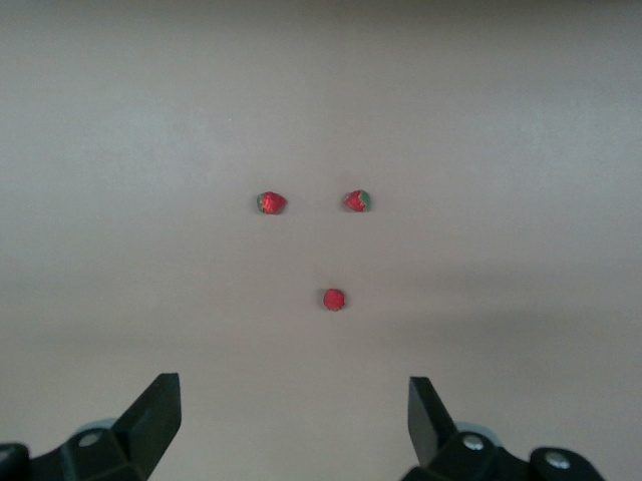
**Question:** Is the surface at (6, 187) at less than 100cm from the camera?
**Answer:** yes

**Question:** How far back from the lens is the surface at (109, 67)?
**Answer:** 55.2cm

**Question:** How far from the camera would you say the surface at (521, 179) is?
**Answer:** 57.0cm

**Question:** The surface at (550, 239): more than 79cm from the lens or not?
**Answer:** no

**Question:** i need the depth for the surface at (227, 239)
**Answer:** 58.7cm

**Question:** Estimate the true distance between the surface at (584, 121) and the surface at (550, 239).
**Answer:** 17.7cm

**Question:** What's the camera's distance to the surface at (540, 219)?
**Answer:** 57.7cm

